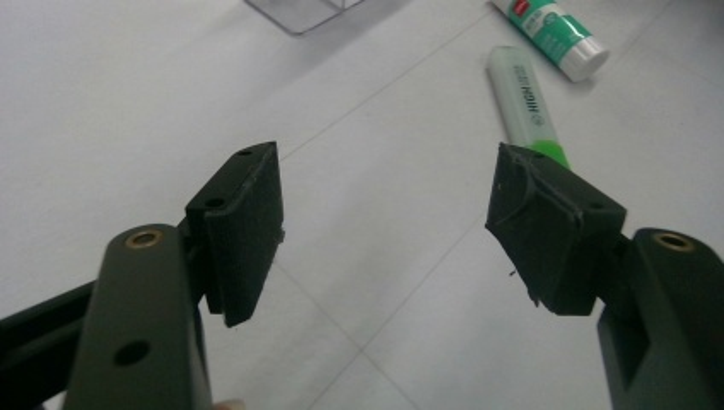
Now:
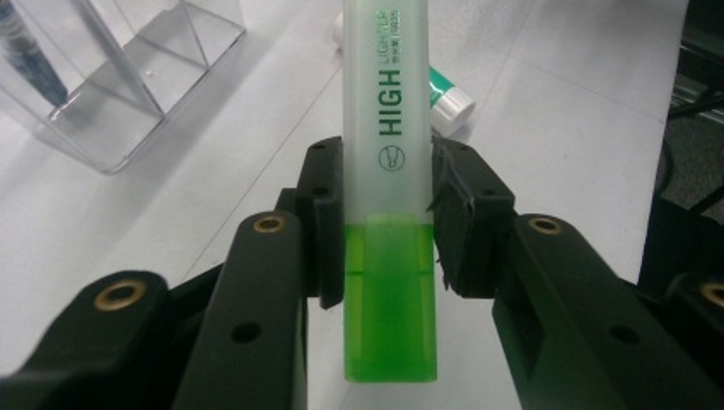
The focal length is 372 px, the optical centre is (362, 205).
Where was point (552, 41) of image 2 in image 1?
[680, 39]
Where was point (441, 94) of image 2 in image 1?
[581, 38]
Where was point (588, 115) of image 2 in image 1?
[710, 98]
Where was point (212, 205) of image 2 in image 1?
[371, 77]
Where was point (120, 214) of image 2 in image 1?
[297, 64]
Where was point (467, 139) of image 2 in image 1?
[590, 89]
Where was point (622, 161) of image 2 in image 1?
out of view
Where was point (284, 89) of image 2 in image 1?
[439, 17]
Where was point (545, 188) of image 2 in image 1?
[661, 140]
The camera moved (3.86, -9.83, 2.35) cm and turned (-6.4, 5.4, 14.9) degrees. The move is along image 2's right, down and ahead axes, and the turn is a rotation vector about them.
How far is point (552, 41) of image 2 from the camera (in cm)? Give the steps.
Same point in image 1: (680, 39)
Lens distortion: small
Without the rotation = (680, 39) rotated by (6.4, -5.4, -14.9) degrees = (586, -73)
Disparity in y = -73 − 41 = -114 px
Pixels from centre = -73 − 205 = -278 px
Depth = (focal length × move down − pixels from centre × move ahead) ÷ disparity = (372 × (-9.83) − (-278) × 2.35) ÷ (-114) = (-3656.76 − (-653.3)) ÷ (-114) = -3003.46 ÷ (-114) = 26.3 cm
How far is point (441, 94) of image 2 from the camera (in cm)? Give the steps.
Same point in image 1: (581, 38)
Lens distortion: small
Without the rotation = (581, 38) rotated by (6.4, -5.4, -14.9) degrees = (493, -54)
Disparity in y = -54 − 94 = -148 px
Pixels from centre = -54 − 205 = -259 px
Depth = (focal length × move down − pixels from centre × move ahead) ÷ disparity = (372 × (-9.83) − (-259) × 2.35) ÷ (-148) = (-3656.76 − (-608.65)) ÷ (-148) = -3048.11 ÷ (-148) = 20.6 cm
